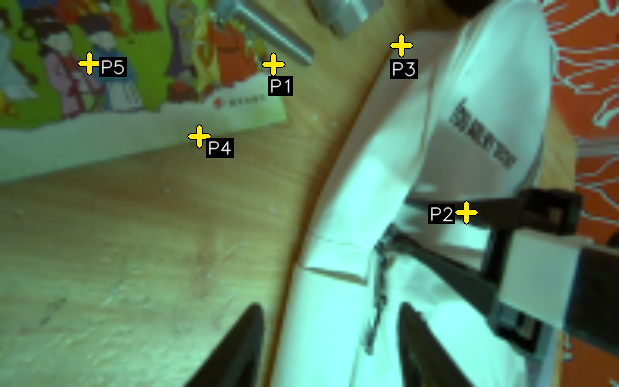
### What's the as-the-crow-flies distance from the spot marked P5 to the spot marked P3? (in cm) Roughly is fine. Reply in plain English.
Taking depth into account, the spot marked P5 and the spot marked P3 are 22 cm apart.

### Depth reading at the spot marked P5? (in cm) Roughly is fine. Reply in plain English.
In camera coordinates, the spot marked P5 has a depth of 11 cm.

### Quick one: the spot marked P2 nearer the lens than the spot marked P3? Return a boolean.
True

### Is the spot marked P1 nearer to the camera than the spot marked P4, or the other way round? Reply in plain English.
Looking at the spot marked P4 and the spot marked P1, the camera sits closer to the spot marked P4.

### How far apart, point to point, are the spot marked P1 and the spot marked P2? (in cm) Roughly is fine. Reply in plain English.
The estimated distance from the spot marked P2 to the spot marked P1 is 17 cm.

